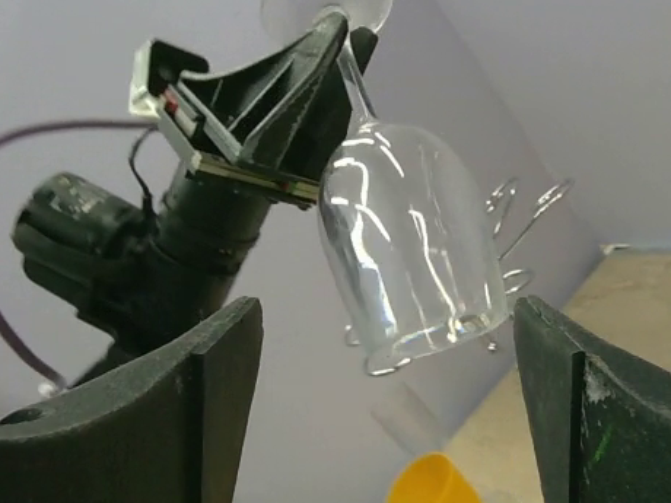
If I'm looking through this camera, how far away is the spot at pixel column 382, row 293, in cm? 21.7
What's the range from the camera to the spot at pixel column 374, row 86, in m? 0.899
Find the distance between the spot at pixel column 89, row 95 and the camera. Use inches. 31.5
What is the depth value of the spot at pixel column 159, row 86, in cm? 36.1
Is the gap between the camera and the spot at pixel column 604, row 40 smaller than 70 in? yes
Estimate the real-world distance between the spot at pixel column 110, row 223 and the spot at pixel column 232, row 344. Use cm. 25.0
